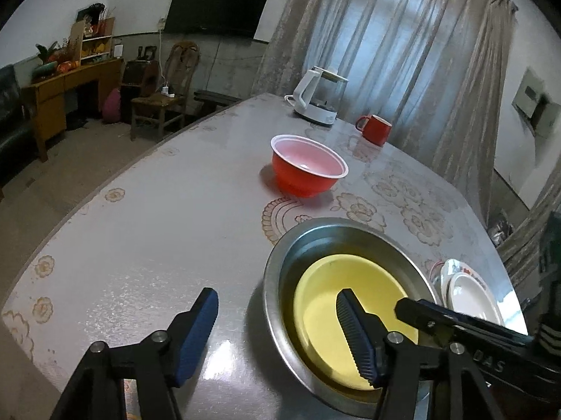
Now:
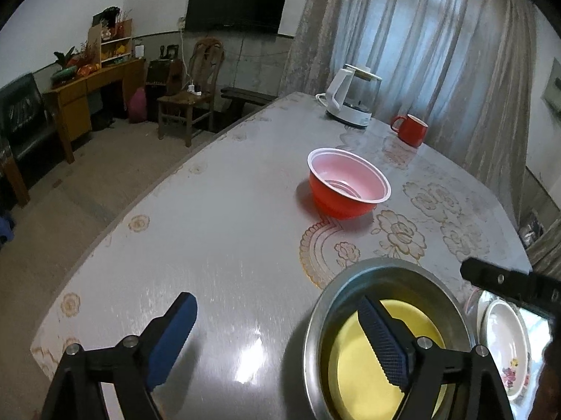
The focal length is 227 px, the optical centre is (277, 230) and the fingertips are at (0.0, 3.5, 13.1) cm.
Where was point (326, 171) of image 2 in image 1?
[288, 156]
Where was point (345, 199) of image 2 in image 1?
[304, 174]
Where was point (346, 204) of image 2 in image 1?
[306, 179]
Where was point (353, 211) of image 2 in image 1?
[313, 187]
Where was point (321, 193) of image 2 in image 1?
[283, 171]
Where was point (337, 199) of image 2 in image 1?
[297, 175]
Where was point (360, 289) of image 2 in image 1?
[319, 244]
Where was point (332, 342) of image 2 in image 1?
[293, 296]
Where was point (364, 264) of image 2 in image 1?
[320, 221]
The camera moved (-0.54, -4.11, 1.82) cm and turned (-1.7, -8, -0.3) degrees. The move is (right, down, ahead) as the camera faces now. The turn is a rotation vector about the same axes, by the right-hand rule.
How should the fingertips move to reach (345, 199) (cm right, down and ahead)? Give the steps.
In image 1: (304, 174)
Lens distortion: small
Without the rotation = (304, 174) rotated by (1.7, 8, 0.3) degrees = (338, 165)
Parallax in y = 165 - 199 = -34 px
Pixels from centre = 165 - 230 = -65 px
Depth = (focal length · move down - pixels from centre · move ahead) / parallax = (227 · (-4.11) - (-65) · 1.82) / (-34) = (-932.97 - (-118.3)) / (-34) = -814.67 / (-34) = 24.0 cm
Right of the camera ≈ 7.5 cm
Down from the camera ≈ -3.4 cm
Offset = (right, down, depth) - fingertips = (7.5, -3.4, 24.0) - (0.0, 3.5, 13.1) = (7.5, -6.9, 10.9) cm
Between the fingers? no
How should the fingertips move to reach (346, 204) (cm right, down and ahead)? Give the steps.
In image 1: (306, 179)
Lens distortion: small
Without the rotation = (306, 179) rotated by (1.7, 8, 0.3) degrees = (340, 171)
Parallax in y = 171 - 204 = -33 px
Pixels from centre = 171 - 230 = -59 px
Depth = (focal length · move down - pixels from centre · move ahead) / parallax = (227 · (-4.11) - (-59) · 1.82) / (-33) = (-932.97 - (-107.38)) / (-33) = -825.59 / (-33) = 25.0 cm
Right of the camera ≈ 8.0 cm
Down from the camera ≈ -3.0 cm
Offset = (right, down, depth) - fingertips = (8.0, -3.0, 25.0) - (0.0, 3.5, 13.1) = (8.0, -6.5, 11.9) cm
Between the fingers? no
